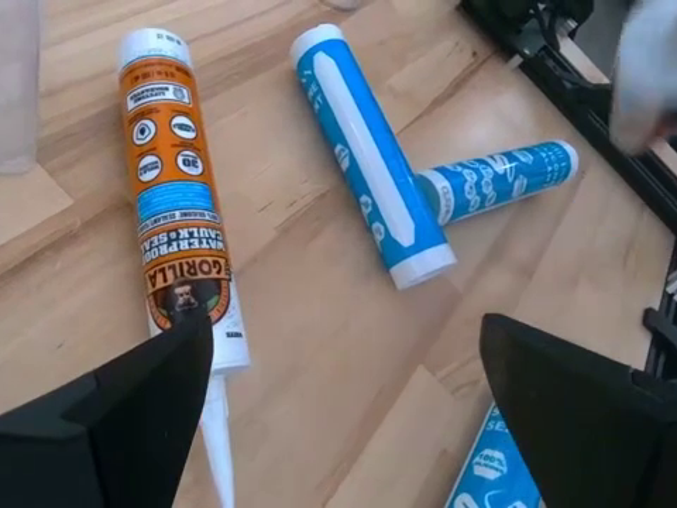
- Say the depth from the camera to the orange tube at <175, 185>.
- approximately 0.246 metres
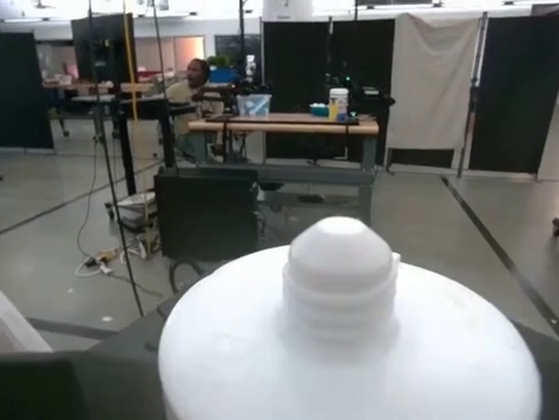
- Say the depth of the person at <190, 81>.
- approximately 3.327 metres
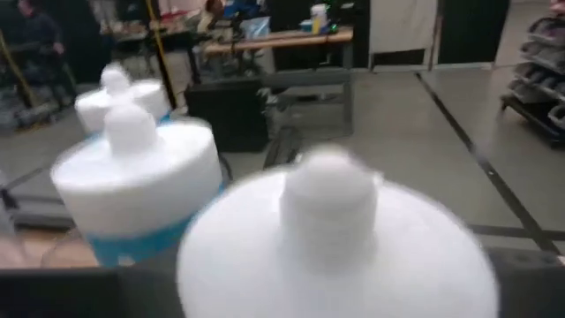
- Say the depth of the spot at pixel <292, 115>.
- approximately 3.127 metres
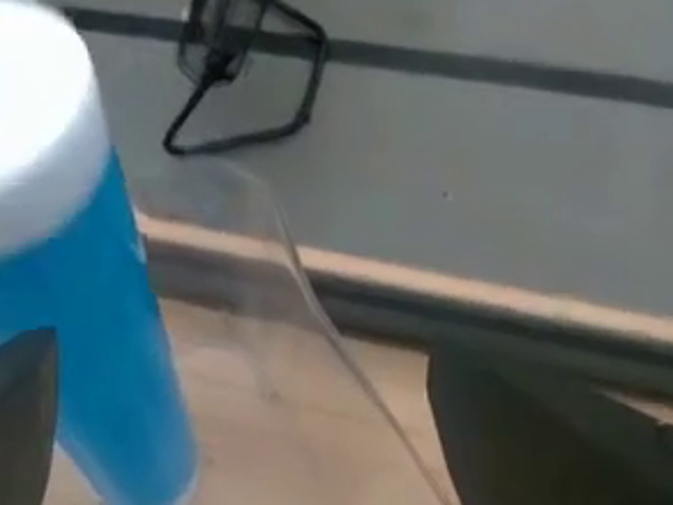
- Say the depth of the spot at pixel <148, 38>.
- approximately 1.615 metres
